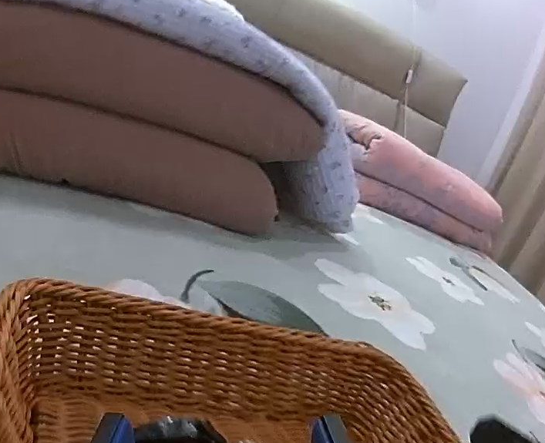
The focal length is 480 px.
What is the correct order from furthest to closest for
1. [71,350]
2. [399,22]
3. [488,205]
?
1. [399,22]
2. [488,205]
3. [71,350]

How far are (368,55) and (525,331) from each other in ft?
4.173

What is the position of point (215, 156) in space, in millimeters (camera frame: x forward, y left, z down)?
(635, 75, -88)

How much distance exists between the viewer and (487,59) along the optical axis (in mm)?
2130

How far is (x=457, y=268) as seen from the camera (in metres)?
1.144

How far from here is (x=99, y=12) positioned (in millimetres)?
509

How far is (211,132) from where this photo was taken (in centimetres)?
62.7

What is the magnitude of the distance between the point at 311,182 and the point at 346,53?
1.193 metres

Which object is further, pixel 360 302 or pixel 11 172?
pixel 360 302

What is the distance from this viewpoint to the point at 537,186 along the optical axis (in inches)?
78.91

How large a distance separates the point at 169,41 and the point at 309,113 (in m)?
0.227

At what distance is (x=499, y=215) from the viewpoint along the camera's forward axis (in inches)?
59.31

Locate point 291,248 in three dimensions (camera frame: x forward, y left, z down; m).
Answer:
(0.702, -0.027, 0.039)

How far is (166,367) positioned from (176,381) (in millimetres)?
13

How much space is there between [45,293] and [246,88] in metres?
0.451

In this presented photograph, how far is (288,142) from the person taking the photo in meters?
0.682

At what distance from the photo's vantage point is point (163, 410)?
10.62 inches

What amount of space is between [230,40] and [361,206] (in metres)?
0.779

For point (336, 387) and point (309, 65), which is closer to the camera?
point (336, 387)

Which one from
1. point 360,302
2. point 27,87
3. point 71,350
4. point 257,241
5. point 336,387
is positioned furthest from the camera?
point 257,241

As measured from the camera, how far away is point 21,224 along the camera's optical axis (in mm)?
431

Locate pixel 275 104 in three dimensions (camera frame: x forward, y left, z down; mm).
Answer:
(651, -6, -164)

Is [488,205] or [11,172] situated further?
[488,205]
